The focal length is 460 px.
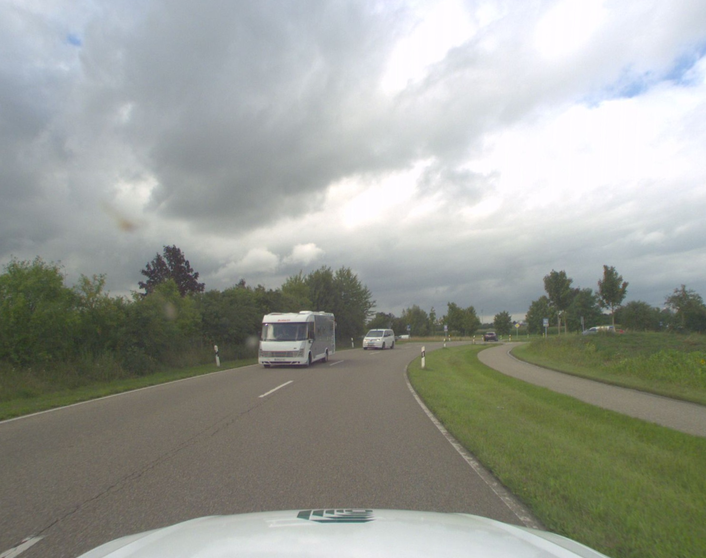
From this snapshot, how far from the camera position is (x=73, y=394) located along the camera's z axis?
11.5m

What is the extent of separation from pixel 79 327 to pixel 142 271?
21146mm

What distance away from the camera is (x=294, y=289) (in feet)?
150

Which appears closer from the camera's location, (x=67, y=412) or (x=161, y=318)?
(x=67, y=412)

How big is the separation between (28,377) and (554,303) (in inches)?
1805

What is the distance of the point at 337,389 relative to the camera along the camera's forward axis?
40.8 feet

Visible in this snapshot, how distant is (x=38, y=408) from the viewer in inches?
345

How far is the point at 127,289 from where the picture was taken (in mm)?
20611

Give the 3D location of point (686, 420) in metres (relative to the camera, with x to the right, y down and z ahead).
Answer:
(5.99, 2.55, 8.45)

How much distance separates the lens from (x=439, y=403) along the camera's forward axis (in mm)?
9583

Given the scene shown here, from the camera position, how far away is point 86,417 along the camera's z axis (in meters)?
7.95

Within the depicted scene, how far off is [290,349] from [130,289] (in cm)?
782

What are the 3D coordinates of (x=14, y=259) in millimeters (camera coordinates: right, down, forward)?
(-10376, -583, 13744)

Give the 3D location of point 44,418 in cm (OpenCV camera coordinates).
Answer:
(-560, 248, 784)

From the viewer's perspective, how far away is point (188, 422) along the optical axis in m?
7.57

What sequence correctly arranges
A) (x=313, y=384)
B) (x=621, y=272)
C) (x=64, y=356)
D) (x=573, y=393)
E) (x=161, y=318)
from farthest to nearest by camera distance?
(x=621, y=272), (x=161, y=318), (x=64, y=356), (x=313, y=384), (x=573, y=393)

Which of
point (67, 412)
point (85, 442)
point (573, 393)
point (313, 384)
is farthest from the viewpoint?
point (313, 384)

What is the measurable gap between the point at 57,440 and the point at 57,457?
1.02 m

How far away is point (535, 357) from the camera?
27.1 m

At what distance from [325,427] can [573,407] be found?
5.49 metres

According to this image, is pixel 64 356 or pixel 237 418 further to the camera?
pixel 64 356

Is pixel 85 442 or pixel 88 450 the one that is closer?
pixel 88 450

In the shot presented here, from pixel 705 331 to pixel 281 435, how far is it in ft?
191
